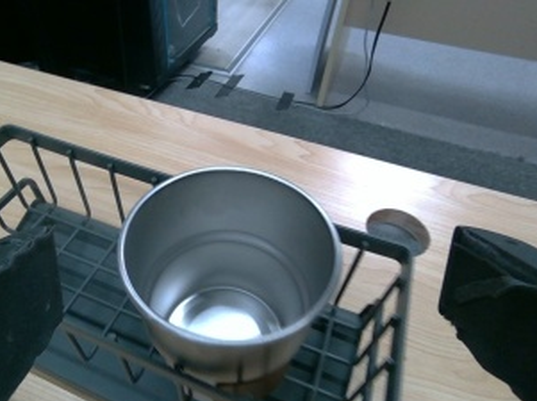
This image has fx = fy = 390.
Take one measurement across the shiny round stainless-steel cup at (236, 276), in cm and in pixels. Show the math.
Real size ≈ 7.3 cm
Edges: (132, 210), (309, 323)
Size in pixels = √((309 - 132)² + (323 - 210)²) = 210 px
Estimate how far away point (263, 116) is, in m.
1.590
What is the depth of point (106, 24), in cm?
137.0
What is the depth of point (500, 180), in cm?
136.2
